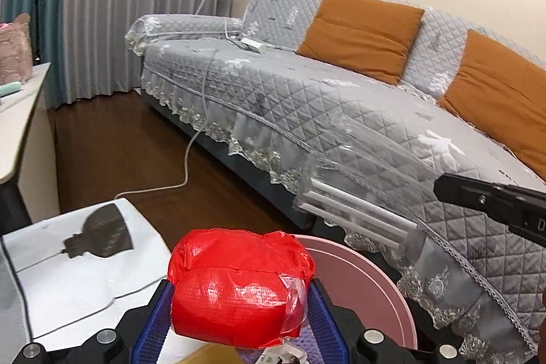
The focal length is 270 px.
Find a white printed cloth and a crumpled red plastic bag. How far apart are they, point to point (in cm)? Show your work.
White printed cloth: pixel (75, 281), depth ≈ 19.4 cm
Crumpled red plastic bag: pixel (237, 287), depth ≈ 11.0 cm
Difference in the image plane ≈ 14.2 cm
Depth difference = 19.4 − 11.0 = 8.4 cm
Distance = √(difference in the image plane² + depth difference²) = √(14.2² + 8.4²) = 16.5 cm
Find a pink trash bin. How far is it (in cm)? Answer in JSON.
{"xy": [378, 281], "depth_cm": 30.6}
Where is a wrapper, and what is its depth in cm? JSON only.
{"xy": [356, 202], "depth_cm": 50.6}
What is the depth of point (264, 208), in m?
0.832
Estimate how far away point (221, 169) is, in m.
0.985
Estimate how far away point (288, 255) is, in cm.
12.5
